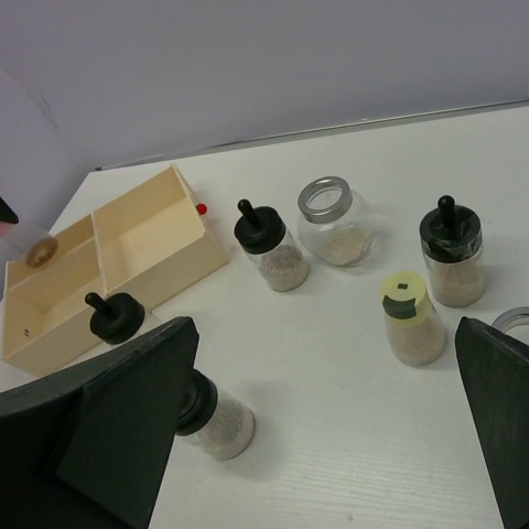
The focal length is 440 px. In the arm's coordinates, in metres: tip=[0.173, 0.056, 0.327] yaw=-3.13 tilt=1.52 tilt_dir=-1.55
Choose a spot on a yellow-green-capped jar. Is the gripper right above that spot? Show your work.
Yellow-green-capped jar: pixel (412, 320)
Going straight down, the gripper lands at: (436, 497)
Gap right in the image ≈ 0.008 m, after correcting for the viewing angle (in raw pixels, the point is left of the landing spot)
Gap up in the image ≈ 0.140 m
Image right, in the arm's axes = (cos(yaw), sin(yaw)) = (cos(-3.13), sin(-3.13)) = (-1.000, -0.012)
Image up, in the arm's axes = (-sin(yaw), cos(yaw)) = (0.012, -1.000)
Move = gap right · image right + gap up · image up = 0.008 · (-1.000, -0.012) + 0.140 · (0.012, -1.000) = (-0.006, -0.140) m
New position = tip + move = (0.173, 0.056) + (-0.006, -0.140) = (0.167, -0.084) m
Distance to move = √((-0.006)² + (-0.140)²) = 0.140 m
Lined up (within 0.02 m)? 0.140 ≥ 0.02, so no
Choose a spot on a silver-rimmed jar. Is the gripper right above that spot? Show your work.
Silver-rimmed jar: pixel (333, 220)
Going straight down, the gripper lands at: (436, 497)
Gap right in the image ≈ -0.070 m
Gap up in the image ≈ 0.293 m
Image right, in the arm's axes = (cos(yaw), sin(yaw)) = (cos(-3.13), sin(-3.13)) = (-1.000, -0.012)
Image up, in the arm's axes = (-sin(yaw), cos(yaw)) = (0.012, -1.000)
Move = gap right · image right + gap up · image up = -0.070 · (-1.000, -0.012) + 0.293 · (0.012, -1.000) = (0.074, -0.292) m
New position = tip + move = (0.173, 0.056) + (0.074, -0.292) = (0.247, -0.236) m
Distance to move = √(0.074² + (-0.292)²) = 0.301 m
Lined up (within 0.02 m)? 0.301 ≥ 0.02, so no
